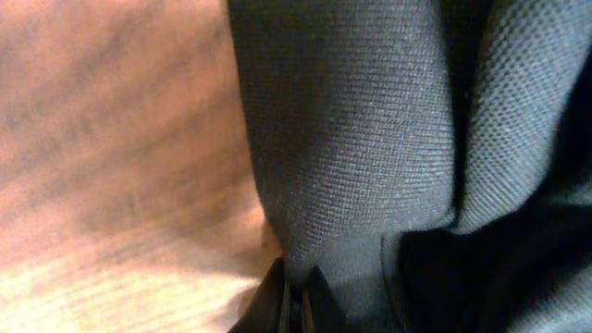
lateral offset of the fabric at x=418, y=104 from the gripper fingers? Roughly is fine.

Close to 3 centimetres right.

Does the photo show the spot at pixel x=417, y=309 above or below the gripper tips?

The spot at pixel x=417, y=309 appears below the gripper tips in the photo.

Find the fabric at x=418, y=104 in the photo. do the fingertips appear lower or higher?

The fingertips are lower in the photo.

